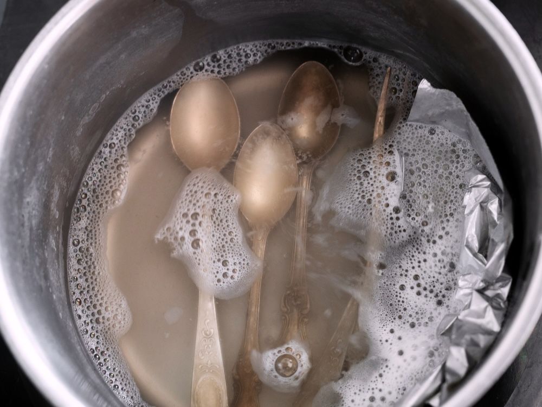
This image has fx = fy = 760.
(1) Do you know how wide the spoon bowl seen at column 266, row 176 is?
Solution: Approx. 29 mm
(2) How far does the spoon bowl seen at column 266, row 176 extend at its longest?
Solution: Approx. 47 mm
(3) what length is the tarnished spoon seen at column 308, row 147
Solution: Approx. 145 mm
